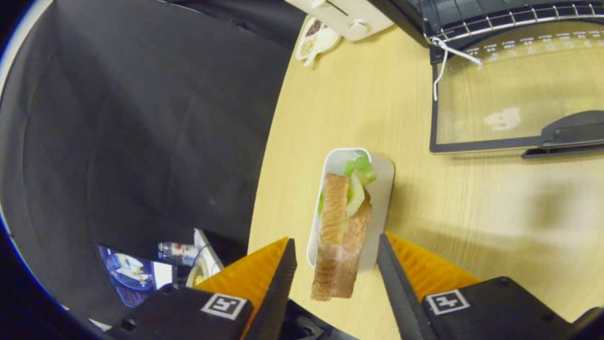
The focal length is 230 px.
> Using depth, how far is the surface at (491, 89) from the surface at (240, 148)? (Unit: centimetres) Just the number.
78.7
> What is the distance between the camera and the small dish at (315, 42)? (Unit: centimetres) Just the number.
44.6
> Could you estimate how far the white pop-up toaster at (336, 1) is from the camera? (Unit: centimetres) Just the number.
24.2
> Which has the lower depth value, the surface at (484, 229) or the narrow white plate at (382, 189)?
surface at (484, 229)
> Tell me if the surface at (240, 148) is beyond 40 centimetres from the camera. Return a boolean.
true
